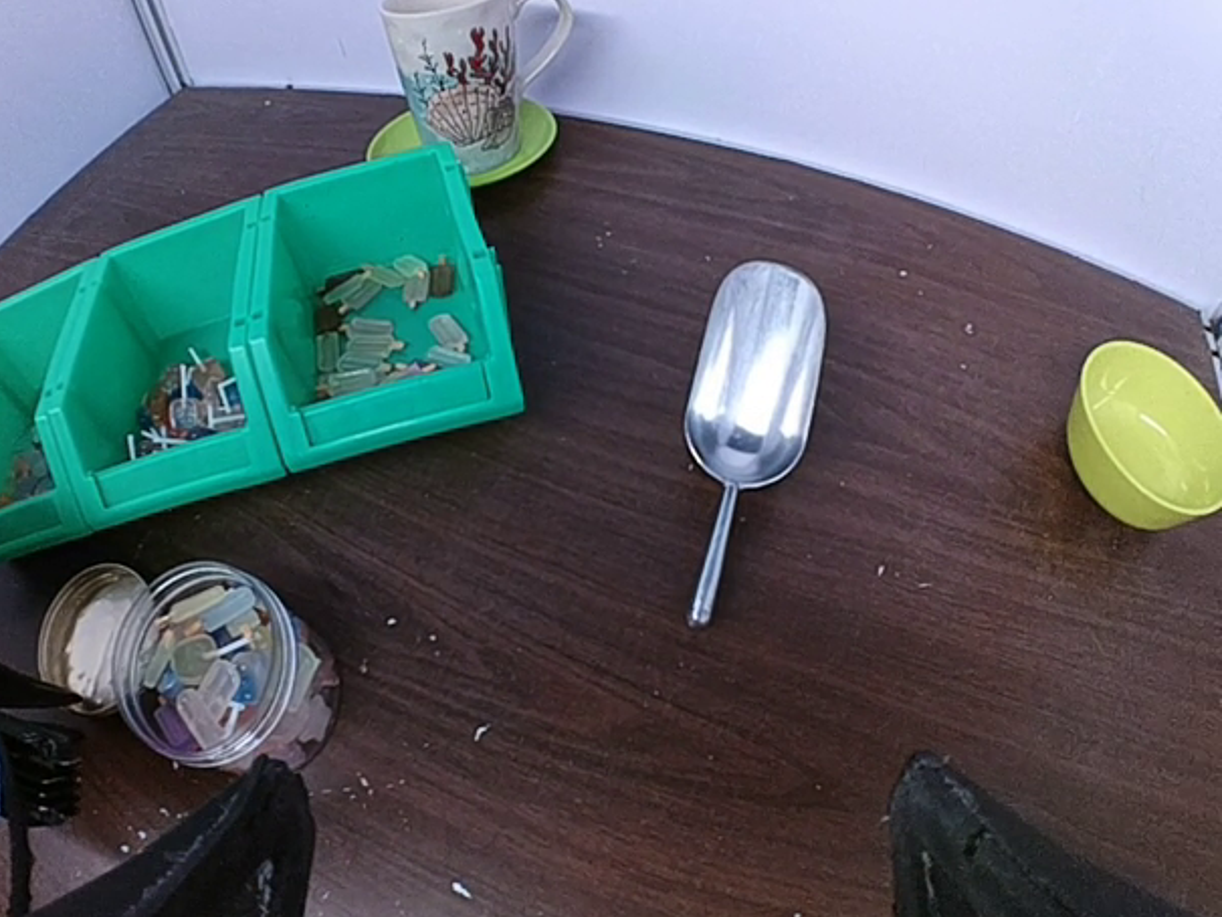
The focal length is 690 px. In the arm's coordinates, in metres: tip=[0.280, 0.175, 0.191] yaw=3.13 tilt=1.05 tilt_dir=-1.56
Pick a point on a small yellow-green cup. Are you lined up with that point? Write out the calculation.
Small yellow-green cup: pixel (1144, 429)
Spot straight below the gripper: (620, 849)
Error right in the image ≈ 0.323 m
Error up in the image ≈ 0.178 m
Image right, in the arm's axes = (cos(yaw), sin(yaw)) = (cos(3.13), sin(3.13)) = (-1.000, 0.012)
Image up, in the arm's axes = (-sin(yaw), cos(yaw)) = (-0.012, -1.000)
Move = error right × image right + error up × image up = 0.323 × (-1.000, 0.012) + 0.178 × (-0.012, -1.000) = (-0.325, -0.174) m
New position = tip + move = (0.280, 0.175) + (-0.325, -0.174) = (-0.045, 0.001) m
Length of the move = √((-0.325)² + (-0.174)²) = 0.369 m
Lined up (within 0.02 m)? 0.369 ≥ 0.02, so no
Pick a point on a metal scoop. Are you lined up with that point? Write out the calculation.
Metal scoop: pixel (752, 394)
Spot straight below the gripper: (620, 849)
Error right in the image ≈ 0.067 m
Error up in the image ≈ 0.186 m
Image right, in the arm's axes = (cos(yaw), sin(yaw)) = (cos(3.13), sin(3.13)) = (-1.000, 0.012)
Image up, in the arm's axes = (-sin(yaw), cos(yaw)) = (-0.012, -1.000)
Move = error right × image right + error up × image up = 0.067 × (-1.000, 0.012) + 0.186 × (-0.012, -1.000) = (-0.069, -0.185) m
New position = tip + move = (0.280, 0.175) + (-0.069, -0.185) = (0.211, -0.010) m
Length of the move = √((-0.069)² + (-0.185)²) = 0.197 m
Lined up (within 0.02 m)? 0.197 ≥ 0.02, so no
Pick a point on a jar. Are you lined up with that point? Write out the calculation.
Jar: pixel (223, 677)
Spot straight below the gripper: (620, 849)
Error right in the image ≈ -0.155 m
Error up in the image ≈ 0.054 m
Image right, in the arm's axes = (cos(yaw), sin(yaw)) = (cos(3.13), sin(3.13)) = (-1.000, 0.012)
Image up, in the arm's axes = (-sin(yaw), cos(yaw)) = (-0.012, -1.000)
Move = error right × image right + error up × image up = -0.155 × (-1.000, 0.012) + 0.054 × (-0.012, -1.000) = (0.154, -0.056) m
New position = tip + move = (0.280, 0.175) + (0.154, -0.056) = (0.434, 0.119) m
Length of the move = √(0.154² + (-0.056)²) = 0.164 m
Lined up (within 0.02 m)? 0.164 ≥ 0.02, so no
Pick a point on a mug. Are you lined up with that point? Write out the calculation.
Mug: pixel (451, 25)
Spot straight below the gripper: (620, 849)
Error right in the image ≈ -0.086 m
Error up in the image ≈ 0.429 m
Image right, in the arm's axes = (cos(yaw), sin(yaw)) = (cos(3.13), sin(3.13)) = (-1.000, 0.012)
Image up, in the arm's axes = (-sin(yaw), cos(yaw)) = (-0.012, -1.000)
Move = error right × image right + error up × image up = -0.086 × (-1.000, 0.012) + 0.429 × (-0.012, -1.000) = (0.081, -0.430) m
New position = tip + move = (0.280, 0.175) + (0.081, -0.430) = (0.361, -0.255) m
Length of the move = √(0.081² + (-0.430)²) = 0.438 m
Lined up (within 0.02 m)? 0.438 ≥ 0.02, so no
